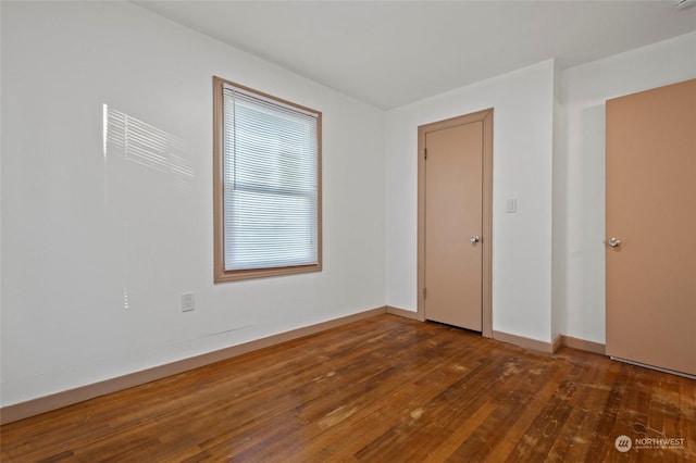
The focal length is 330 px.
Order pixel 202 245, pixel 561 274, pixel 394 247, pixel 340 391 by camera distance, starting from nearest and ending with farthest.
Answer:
pixel 340 391
pixel 202 245
pixel 561 274
pixel 394 247

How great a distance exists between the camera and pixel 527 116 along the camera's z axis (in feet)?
9.80

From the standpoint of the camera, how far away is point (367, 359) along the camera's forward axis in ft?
8.79

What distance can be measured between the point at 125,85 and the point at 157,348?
1789 millimetres

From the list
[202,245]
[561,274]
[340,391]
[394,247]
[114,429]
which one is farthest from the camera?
[394,247]

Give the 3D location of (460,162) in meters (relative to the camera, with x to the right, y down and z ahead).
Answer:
(1.18, -0.72, 3.45)

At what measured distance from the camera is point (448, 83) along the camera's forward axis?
3334mm

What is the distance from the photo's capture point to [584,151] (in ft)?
9.43

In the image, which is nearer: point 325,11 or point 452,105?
point 325,11

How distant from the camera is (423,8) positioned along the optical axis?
220 cm

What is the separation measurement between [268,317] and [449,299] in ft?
6.28

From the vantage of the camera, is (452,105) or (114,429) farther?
(452,105)

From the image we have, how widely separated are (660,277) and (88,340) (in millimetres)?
3950

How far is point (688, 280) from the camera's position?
2.34 meters

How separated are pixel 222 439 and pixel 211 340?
1.05m

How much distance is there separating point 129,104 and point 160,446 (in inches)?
80.6

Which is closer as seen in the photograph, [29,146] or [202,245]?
[29,146]

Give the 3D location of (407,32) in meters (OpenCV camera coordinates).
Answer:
(0.44, -1.49, 2.47)

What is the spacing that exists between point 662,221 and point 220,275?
3.37 metres

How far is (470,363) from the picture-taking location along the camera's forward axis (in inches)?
102

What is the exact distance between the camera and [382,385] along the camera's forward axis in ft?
7.30

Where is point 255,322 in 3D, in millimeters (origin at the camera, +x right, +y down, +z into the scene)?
(-806, 787, 2857)

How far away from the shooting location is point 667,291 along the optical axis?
2420 millimetres
